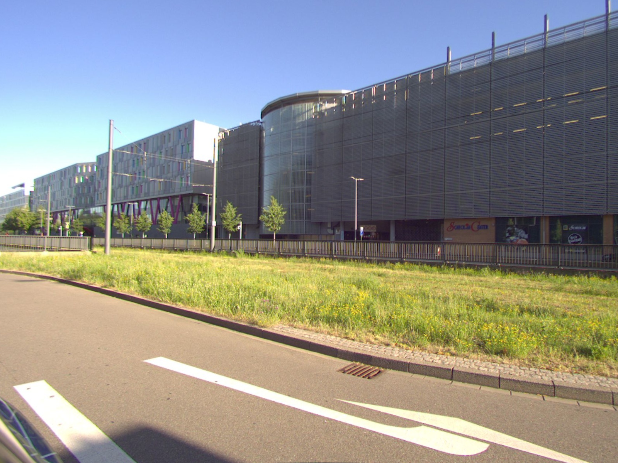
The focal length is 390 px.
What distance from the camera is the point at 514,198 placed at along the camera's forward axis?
40926 millimetres

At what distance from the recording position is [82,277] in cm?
1274

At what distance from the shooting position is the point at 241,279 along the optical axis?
12761 millimetres

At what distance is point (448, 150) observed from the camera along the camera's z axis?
4626cm

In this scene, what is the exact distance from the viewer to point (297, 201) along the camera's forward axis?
63353 millimetres

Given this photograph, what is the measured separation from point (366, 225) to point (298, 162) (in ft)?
49.4

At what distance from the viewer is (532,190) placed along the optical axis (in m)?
39.7

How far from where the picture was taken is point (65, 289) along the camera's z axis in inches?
459

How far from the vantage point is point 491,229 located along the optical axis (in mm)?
42936

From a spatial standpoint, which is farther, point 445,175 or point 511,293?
point 445,175

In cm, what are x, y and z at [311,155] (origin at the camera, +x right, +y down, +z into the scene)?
(56, -1201, 6262)

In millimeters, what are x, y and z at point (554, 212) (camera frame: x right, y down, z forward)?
(24944, -1898, 38273)

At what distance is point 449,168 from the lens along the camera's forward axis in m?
46.1

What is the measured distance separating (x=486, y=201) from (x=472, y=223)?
9.56 feet

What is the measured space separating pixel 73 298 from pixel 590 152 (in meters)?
43.4

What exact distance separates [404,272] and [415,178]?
32.5 metres

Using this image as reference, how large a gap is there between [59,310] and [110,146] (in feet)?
71.7

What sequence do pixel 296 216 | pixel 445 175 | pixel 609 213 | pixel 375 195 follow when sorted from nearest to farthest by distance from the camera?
pixel 609 213 < pixel 445 175 < pixel 375 195 < pixel 296 216

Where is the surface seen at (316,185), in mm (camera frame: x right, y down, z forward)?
(1320, -7151, 61112)

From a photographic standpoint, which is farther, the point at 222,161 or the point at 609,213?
the point at 222,161

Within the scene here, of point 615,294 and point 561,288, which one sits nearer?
point 615,294

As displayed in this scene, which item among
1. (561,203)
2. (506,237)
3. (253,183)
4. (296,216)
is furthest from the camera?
(253,183)

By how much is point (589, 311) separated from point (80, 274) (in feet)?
49.4
